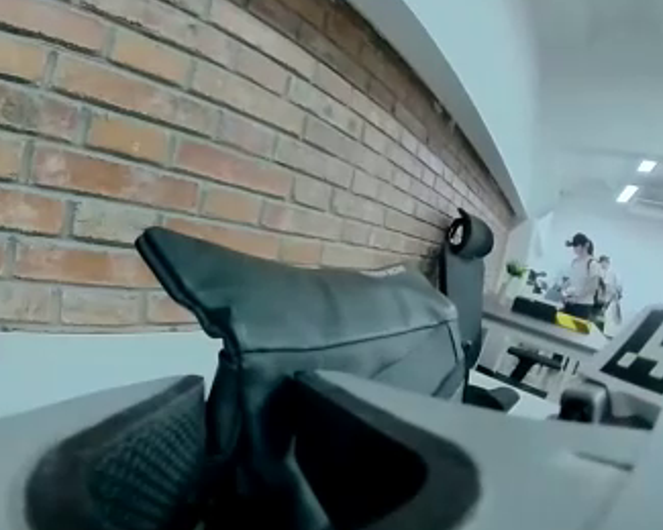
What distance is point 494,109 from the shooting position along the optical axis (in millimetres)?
1025

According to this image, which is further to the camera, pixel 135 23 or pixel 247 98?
pixel 247 98

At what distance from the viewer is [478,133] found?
1062mm

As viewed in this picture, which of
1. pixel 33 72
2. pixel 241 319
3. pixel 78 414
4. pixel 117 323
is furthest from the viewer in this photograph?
pixel 117 323

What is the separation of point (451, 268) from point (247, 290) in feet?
3.439

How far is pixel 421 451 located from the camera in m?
0.062

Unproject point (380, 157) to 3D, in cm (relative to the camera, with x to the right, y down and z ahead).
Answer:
(13.0, -26.7, 76.1)

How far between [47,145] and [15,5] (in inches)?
7.02

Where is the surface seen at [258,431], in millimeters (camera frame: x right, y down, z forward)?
(-22, 56, 96)

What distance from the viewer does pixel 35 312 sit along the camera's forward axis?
0.269 metres

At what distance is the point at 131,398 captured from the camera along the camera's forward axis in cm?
7.2

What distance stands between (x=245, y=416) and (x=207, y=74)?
448 mm

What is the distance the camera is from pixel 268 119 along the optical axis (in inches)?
18.57

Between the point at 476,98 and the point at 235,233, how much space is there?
33.01 inches

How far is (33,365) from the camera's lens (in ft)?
0.765

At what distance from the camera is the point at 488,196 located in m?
1.739

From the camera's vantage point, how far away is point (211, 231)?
444 millimetres

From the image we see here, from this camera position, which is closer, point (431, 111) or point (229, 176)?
point (229, 176)

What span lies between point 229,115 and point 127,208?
0.692 ft

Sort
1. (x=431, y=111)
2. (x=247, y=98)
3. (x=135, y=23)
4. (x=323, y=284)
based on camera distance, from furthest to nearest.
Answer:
(x=431, y=111) → (x=247, y=98) → (x=135, y=23) → (x=323, y=284)

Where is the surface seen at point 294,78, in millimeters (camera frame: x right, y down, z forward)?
(-53, -334, 491)

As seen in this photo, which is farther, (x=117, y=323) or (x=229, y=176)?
(x=229, y=176)
